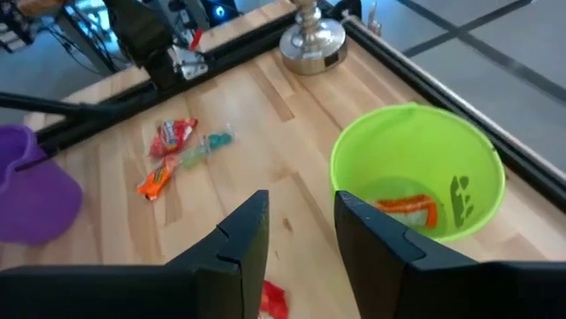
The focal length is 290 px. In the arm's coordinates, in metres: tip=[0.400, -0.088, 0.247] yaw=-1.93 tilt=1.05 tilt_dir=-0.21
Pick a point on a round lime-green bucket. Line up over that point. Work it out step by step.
Round lime-green bucket: at (409, 151)
Spot straight below the gripper: below the picture
Offset right in the picture ≈ 0.097 m
Offset up in the picture ≈ 0.163 m
Picture right, in the arm's axes = (cos(yaw), sin(yaw)) = (cos(-1.93), sin(-1.93)) = (-0.352, -0.936)
Picture up, in the arm's axes = (-sin(yaw), cos(yaw)) = (0.936, -0.352)
Move = offset right · picture right + offset up · picture up = 0.097 · (-0.352, -0.936) + 0.163 · (0.936, -0.352) = (0.118, -0.148) m
Target = tip + move = (0.400, -0.088) + (0.118, -0.148) = (0.518, -0.236) m
Distance to move = √(0.118² + (-0.148)²) = 0.189 m
Lined up already (within 0.02 m)? 0.189 ≥ 0.02, so no
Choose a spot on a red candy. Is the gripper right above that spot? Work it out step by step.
Red candy: at (175, 128)
Spot straight below the gripper: below the picture
Offset right in the picture ≈ -0.255 m
Offset up in the picture ≈ 0.298 m
Picture right, in the arm's axes = (cos(yaw), sin(yaw)) = (cos(-1.93), sin(-1.93)) = (-0.352, -0.936)
Picture up, in the arm's axes = (-sin(yaw), cos(yaw)) = (0.936, -0.352)
Move = offset right · picture right + offset up · picture up = -0.255 · (-0.352, -0.936) + 0.298 · (0.936, -0.352) = (0.369, 0.134) m
Target = tip + move = (0.400, -0.088) + (0.369, 0.134) = (0.769, 0.046) m
Distance to move = √(0.369² + 0.134²) = 0.393 m
Lined up (within 0.02 m)? 0.393 ≥ 0.02, so no
